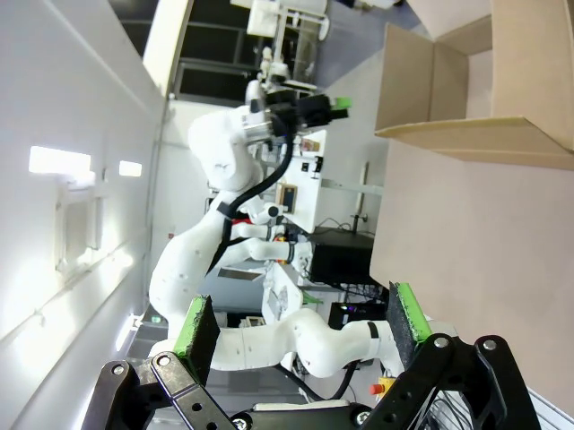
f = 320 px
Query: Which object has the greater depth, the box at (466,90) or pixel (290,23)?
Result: pixel (290,23)
